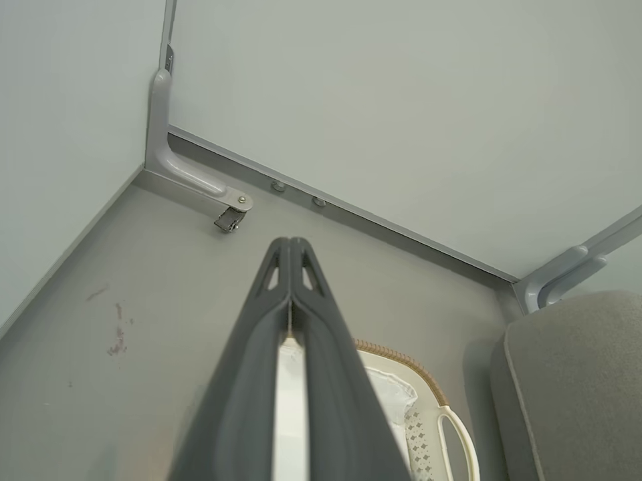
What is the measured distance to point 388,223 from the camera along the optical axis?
0.783 metres

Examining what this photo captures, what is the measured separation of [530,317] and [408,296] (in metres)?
0.227

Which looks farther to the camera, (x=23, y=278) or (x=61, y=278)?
(x=61, y=278)

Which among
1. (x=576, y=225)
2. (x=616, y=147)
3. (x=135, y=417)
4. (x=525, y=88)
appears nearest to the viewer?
(x=135, y=417)

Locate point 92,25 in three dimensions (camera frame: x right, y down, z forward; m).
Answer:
(-0.209, -0.199, 0.265)

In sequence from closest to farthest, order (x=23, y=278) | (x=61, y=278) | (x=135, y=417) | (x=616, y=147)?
(x=23, y=278) → (x=135, y=417) → (x=61, y=278) → (x=616, y=147)

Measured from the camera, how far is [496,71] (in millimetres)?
535

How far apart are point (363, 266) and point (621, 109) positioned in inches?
20.57

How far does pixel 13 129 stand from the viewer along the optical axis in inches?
8.89

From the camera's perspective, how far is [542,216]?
738mm

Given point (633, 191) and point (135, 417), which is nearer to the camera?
point (135, 417)

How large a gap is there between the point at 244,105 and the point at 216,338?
1.385 ft

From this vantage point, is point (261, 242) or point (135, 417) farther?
point (261, 242)

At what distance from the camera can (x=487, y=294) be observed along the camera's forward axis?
0.911 metres

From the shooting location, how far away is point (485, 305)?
2.881 feet

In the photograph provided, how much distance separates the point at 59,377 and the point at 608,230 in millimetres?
1040

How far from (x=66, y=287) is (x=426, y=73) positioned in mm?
656

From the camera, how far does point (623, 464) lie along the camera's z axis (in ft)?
1.368

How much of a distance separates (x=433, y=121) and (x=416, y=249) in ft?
1.245

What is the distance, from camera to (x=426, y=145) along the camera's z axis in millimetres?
634

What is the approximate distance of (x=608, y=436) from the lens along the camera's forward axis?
44.4cm

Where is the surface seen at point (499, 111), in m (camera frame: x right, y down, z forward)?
(0.303, -0.221, 0.581)

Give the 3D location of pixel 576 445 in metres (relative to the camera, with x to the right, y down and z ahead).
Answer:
(0.344, 0.278, 0.471)
